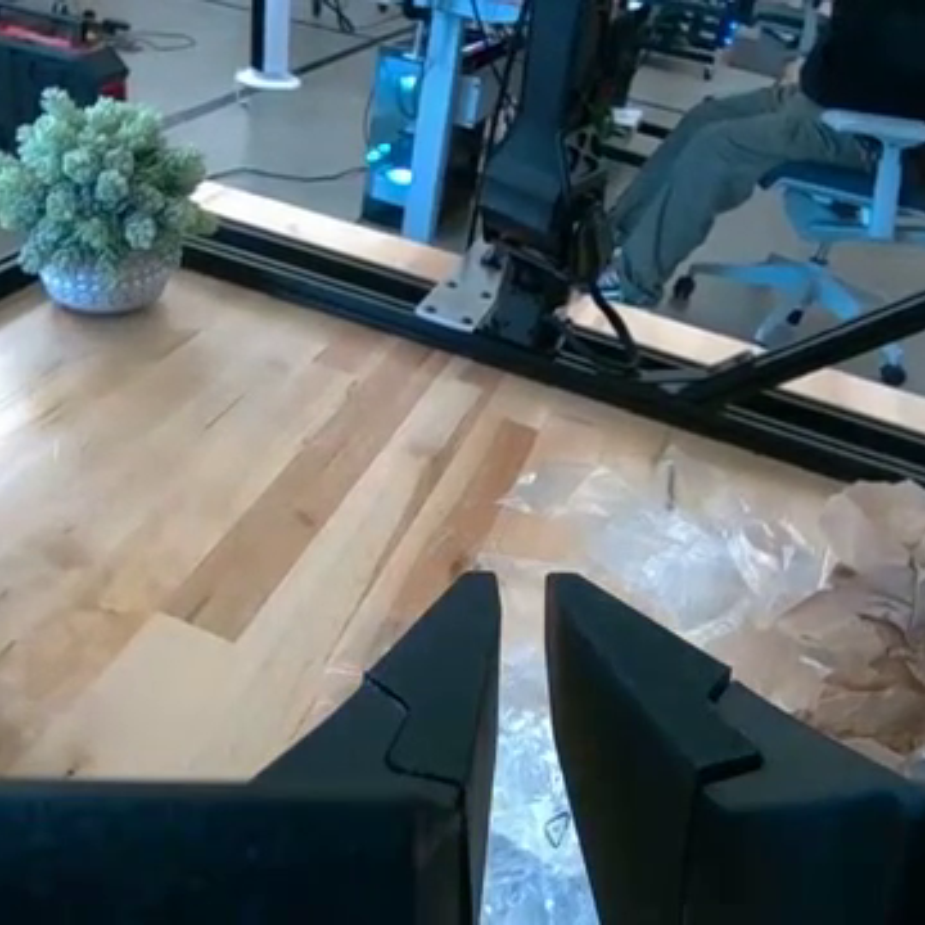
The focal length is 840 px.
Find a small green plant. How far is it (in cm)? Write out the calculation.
Location: (93, 191)
Edge pixels: (79, 101), (110, 275)
Span in the image = sqrt((110 - 79)**2 + (275 - 101)**2) = 177 px
Physical span ~ 11.9 cm
Distance from the camera = focal length * physical span / span in the image = 840 * 11.9 / 177 = 56.5 cm
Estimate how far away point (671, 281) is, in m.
2.52
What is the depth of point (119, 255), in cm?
56.2
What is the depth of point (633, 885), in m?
0.07
